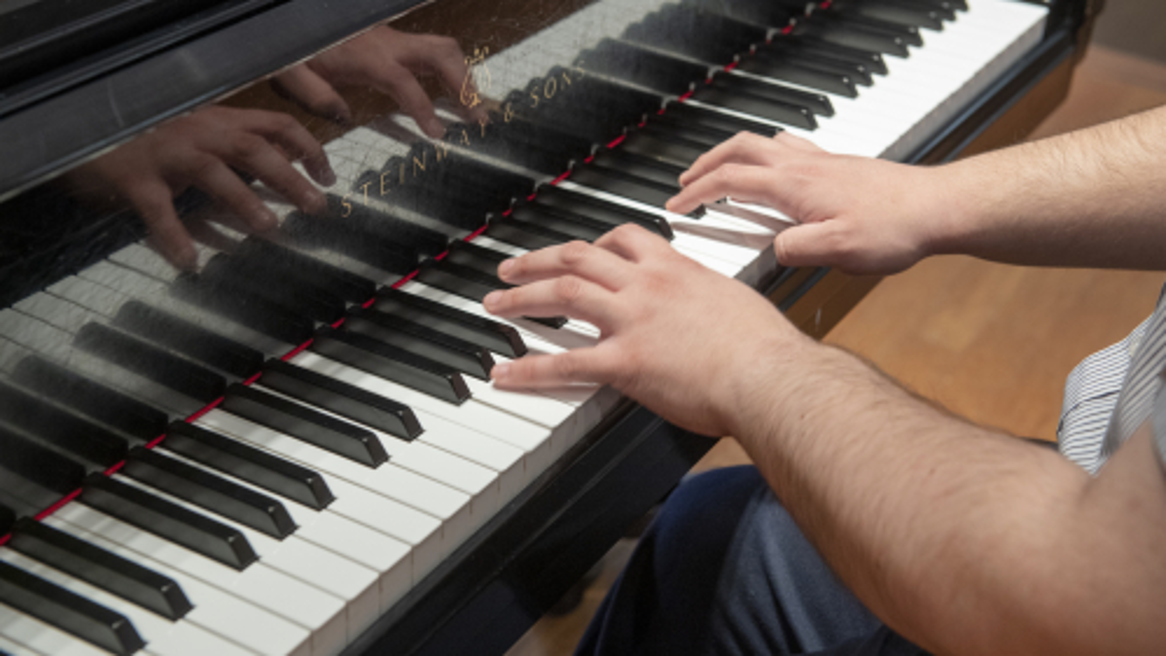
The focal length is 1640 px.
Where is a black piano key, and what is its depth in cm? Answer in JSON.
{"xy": [101, 568], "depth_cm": 71.2}
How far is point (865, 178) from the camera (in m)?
0.925
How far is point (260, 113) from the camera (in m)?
0.761
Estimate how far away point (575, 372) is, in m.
0.801
